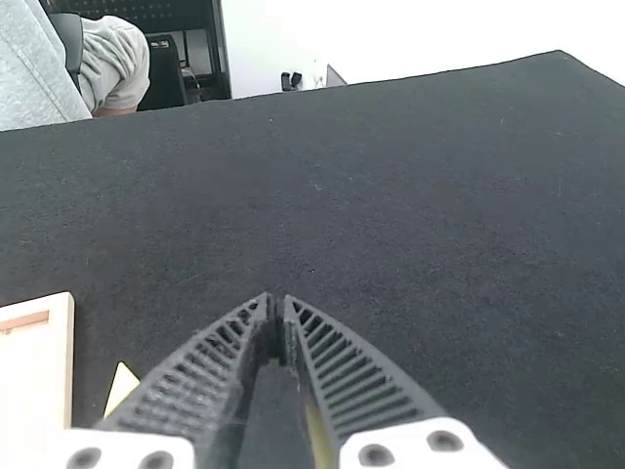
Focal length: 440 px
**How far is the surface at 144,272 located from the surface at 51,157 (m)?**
0.154

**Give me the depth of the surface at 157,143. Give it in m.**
0.347

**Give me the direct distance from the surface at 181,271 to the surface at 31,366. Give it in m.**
0.085

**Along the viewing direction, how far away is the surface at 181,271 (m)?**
0.257

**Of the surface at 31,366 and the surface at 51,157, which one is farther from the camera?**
surface at 51,157

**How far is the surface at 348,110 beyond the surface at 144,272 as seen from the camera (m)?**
0.107

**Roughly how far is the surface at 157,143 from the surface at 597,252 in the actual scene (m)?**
0.306

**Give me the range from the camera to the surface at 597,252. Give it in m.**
0.248

